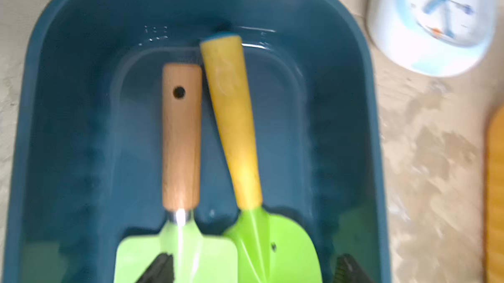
Operator: Which way is the dark blue bin at (65, 83) from the gripper, left or right?
Robot: Left
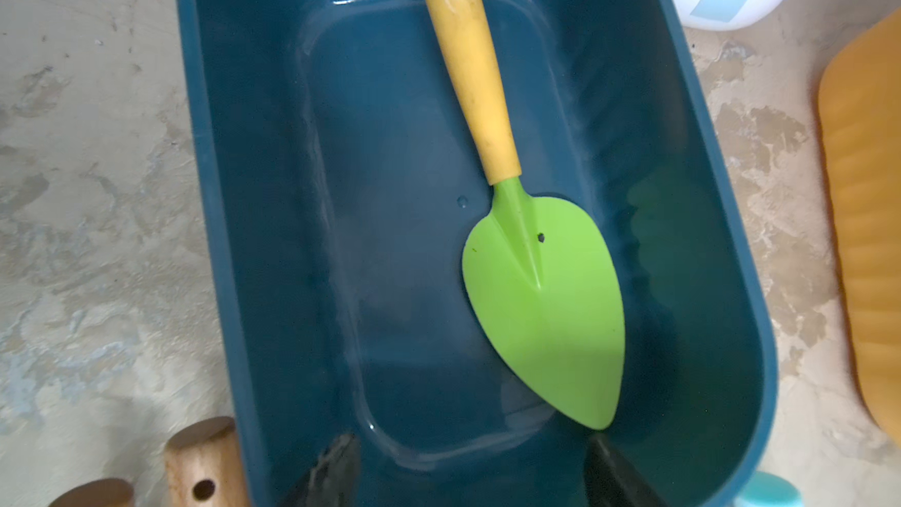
Operator: Which way is the dark blue box at (213, 224) from the gripper, left or right?
Robot: Left
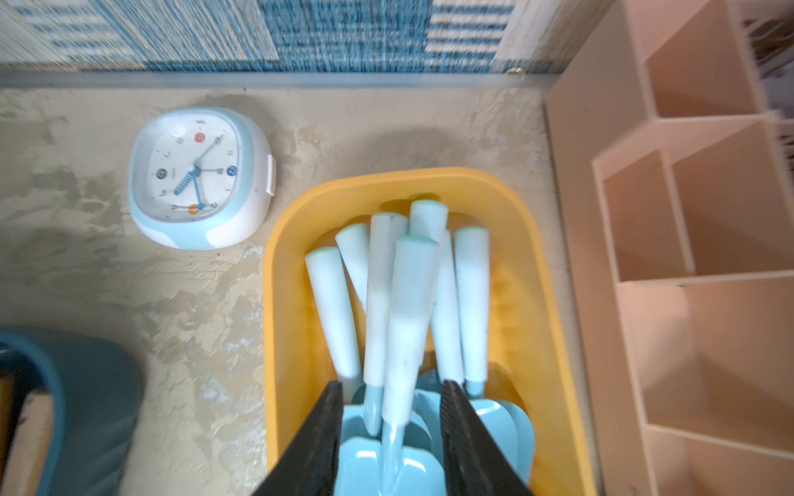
Operator: Which way is the small clock at (200, 179) from the gripper, left or right?
Robot: Left
